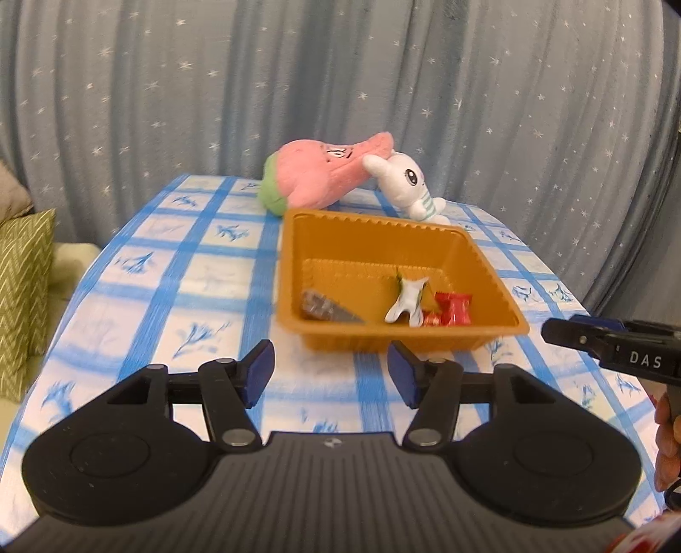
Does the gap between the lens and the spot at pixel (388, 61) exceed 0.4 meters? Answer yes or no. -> yes
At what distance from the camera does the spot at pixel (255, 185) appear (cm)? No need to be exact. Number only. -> 66
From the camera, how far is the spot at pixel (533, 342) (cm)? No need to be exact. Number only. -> 37
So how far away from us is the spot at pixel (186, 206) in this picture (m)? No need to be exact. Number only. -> 0.53
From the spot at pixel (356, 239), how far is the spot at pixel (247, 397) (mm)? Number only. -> 355
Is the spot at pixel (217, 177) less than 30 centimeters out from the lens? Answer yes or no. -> no
